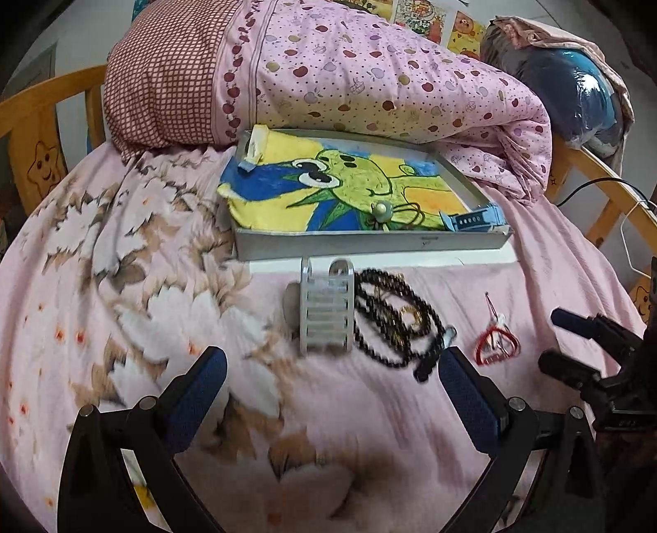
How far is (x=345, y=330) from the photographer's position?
0.453 ft

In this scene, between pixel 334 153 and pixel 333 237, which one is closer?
pixel 333 237

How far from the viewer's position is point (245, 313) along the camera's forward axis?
0.540 ft

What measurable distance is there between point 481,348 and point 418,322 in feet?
0.20

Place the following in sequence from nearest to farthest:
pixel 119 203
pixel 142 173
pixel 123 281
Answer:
pixel 123 281 < pixel 119 203 < pixel 142 173

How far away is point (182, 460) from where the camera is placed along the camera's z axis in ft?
0.30

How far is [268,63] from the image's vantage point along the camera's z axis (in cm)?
25.9

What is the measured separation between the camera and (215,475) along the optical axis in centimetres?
9.1

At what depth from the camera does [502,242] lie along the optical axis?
28.5 cm

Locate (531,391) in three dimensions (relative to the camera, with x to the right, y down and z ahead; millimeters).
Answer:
(182, 110, 151)

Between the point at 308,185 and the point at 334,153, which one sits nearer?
the point at 308,185

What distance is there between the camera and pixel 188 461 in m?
0.09

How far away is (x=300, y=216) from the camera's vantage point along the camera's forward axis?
261 millimetres

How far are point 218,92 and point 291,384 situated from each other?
36.4cm

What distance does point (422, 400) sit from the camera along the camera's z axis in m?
0.14

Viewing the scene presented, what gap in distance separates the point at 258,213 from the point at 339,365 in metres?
0.17

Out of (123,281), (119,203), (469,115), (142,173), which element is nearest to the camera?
(123,281)

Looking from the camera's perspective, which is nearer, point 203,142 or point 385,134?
point 203,142

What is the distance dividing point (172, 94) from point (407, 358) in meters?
0.44

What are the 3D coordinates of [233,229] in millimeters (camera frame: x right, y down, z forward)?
(-74, -29, 188)

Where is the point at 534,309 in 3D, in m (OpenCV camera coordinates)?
(0.240, 0.047, 0.220)

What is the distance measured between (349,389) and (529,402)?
0.17 m

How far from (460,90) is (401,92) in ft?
0.35
